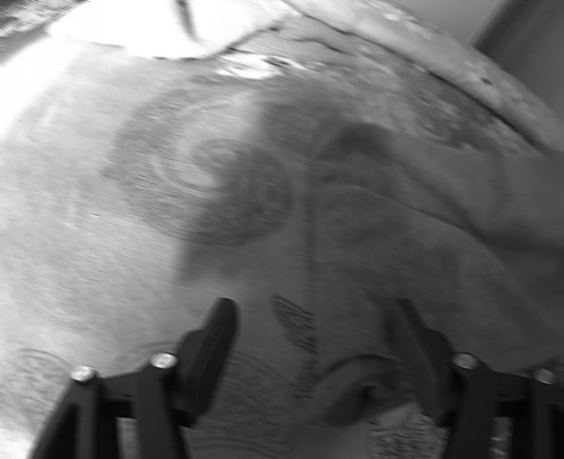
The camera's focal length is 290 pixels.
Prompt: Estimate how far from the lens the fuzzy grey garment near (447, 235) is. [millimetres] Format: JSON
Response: {"value_mm": 153}

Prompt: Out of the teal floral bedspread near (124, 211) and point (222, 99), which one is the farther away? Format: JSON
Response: {"value": "point (222, 99)"}

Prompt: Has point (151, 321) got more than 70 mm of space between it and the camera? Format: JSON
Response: {"value": true}

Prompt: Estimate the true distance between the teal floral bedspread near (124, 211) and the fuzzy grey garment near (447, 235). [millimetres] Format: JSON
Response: {"value_mm": 201}

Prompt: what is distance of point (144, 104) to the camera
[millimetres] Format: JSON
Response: {"value_mm": 226}

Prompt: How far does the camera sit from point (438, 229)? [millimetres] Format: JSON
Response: {"value_mm": 154}

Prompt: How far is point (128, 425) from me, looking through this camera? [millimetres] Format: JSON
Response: {"value_mm": 106}

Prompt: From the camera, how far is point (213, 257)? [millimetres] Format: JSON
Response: {"value_mm": 170}

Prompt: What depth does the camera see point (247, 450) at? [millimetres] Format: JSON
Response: {"value_mm": 118}

